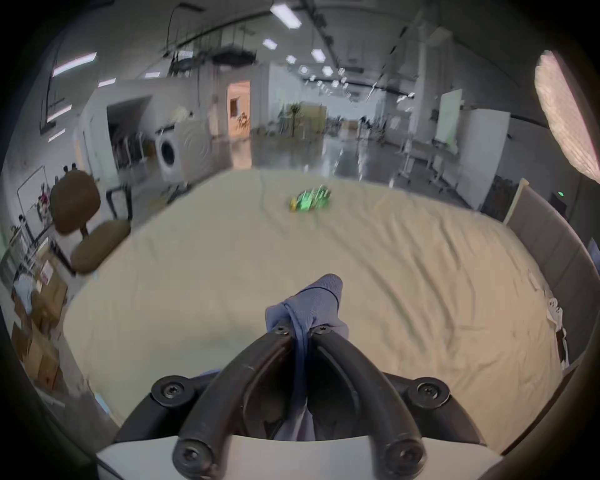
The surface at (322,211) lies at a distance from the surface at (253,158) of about 3.191 m.
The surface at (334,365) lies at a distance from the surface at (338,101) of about 7.456 m.
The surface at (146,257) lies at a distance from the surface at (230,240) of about 0.283 m.
